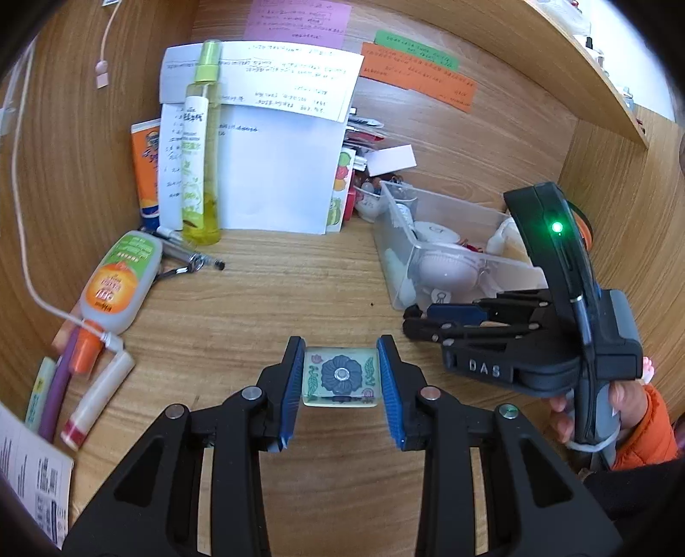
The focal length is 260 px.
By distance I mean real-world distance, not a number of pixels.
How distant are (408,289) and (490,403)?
0.402 feet

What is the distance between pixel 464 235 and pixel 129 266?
0.422 meters

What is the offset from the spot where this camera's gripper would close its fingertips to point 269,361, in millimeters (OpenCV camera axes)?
(-50, 24, 40)

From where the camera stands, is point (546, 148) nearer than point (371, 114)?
No

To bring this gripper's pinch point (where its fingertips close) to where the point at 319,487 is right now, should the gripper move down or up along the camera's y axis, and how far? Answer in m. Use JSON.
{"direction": "down", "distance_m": 0.080}

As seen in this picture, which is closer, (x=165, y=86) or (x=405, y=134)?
(x=165, y=86)

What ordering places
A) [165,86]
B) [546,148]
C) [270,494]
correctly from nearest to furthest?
[270,494], [165,86], [546,148]

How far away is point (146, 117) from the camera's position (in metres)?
0.191

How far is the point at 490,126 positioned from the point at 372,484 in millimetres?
543

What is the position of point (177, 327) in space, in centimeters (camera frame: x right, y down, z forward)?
(-12.7, 4.0, 17.1)

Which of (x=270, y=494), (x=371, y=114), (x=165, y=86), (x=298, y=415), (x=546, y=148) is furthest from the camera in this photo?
(x=546, y=148)

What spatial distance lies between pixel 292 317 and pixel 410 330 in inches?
3.82

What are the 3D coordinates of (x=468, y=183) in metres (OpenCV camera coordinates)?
(0.244, -0.181, 0.446)

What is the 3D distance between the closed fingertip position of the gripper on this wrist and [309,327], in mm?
78

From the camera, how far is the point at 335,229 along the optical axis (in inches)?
13.27

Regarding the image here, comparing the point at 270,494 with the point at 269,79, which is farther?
the point at 269,79

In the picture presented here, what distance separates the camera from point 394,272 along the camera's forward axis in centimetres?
24.3

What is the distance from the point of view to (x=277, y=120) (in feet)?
0.774

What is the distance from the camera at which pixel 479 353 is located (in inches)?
4.74

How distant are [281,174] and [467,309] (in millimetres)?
235

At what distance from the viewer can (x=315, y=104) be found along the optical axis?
19.5 cm

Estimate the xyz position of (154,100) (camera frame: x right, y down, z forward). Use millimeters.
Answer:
(-216, -203, 192)

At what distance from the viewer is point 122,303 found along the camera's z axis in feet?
0.485

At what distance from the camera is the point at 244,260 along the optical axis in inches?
10.04

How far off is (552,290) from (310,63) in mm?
244

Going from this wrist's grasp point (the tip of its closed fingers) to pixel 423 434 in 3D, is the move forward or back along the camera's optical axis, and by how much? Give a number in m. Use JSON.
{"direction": "back", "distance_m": 0.066}

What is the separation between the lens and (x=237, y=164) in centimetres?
25.8
